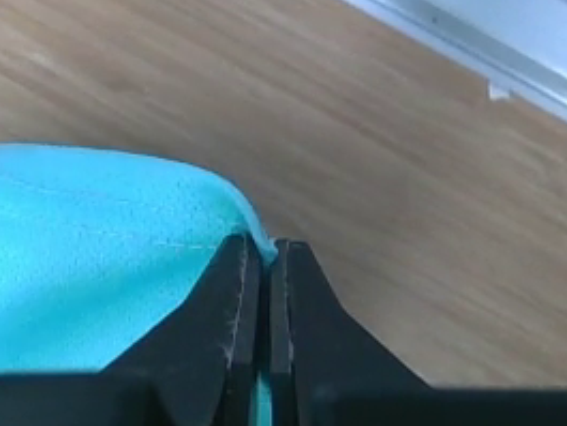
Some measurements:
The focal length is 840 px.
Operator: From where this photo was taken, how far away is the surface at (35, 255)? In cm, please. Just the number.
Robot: 18.5
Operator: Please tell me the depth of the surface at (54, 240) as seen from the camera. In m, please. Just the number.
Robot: 0.184
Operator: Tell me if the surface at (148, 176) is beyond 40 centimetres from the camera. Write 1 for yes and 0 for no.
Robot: 0
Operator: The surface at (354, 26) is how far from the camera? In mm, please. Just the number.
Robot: 235
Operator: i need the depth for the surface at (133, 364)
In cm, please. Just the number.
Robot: 9.0
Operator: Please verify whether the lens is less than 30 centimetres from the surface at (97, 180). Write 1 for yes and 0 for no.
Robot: 1
